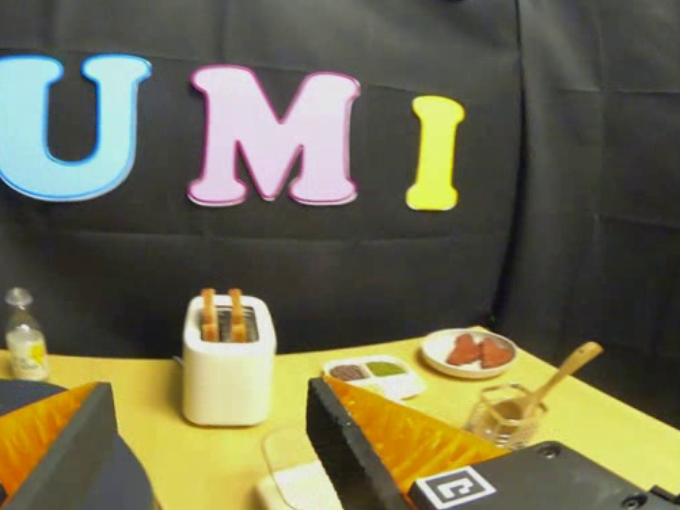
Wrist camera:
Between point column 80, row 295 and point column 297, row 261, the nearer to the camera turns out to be point column 80, row 295.
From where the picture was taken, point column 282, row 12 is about 75.5cm away.
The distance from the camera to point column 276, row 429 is 60.3cm.
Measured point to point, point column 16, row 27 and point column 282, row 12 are 54.9cm apart.
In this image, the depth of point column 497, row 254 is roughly 112.2cm.
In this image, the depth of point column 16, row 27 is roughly 53.5cm.
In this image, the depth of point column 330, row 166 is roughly 87.5cm.
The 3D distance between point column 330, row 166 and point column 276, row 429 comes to 57.6cm.
